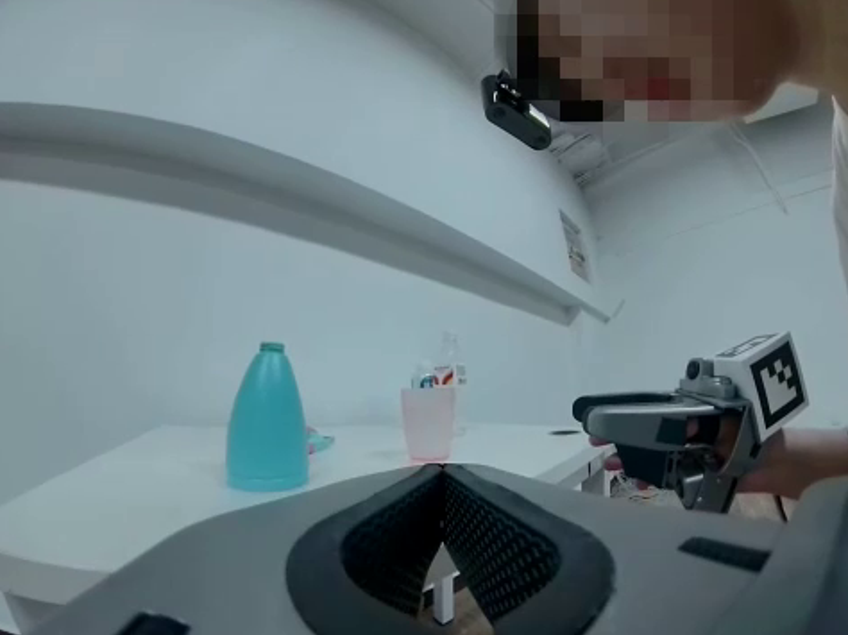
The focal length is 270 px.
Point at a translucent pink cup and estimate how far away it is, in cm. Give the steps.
Location: (428, 408)
Edge pixels: (403, 423), (453, 423)
Apparent size = 453 - 403 = 50 px
Physical size ~ 6.9 cm
Depth = focal length * physical size / apparent size = 270 * 6.9 / 50 = 37.3 cm
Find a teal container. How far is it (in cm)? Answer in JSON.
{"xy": [269, 428], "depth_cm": 21.6}
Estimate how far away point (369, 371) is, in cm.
86.0
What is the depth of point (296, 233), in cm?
77.1
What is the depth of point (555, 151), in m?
2.313
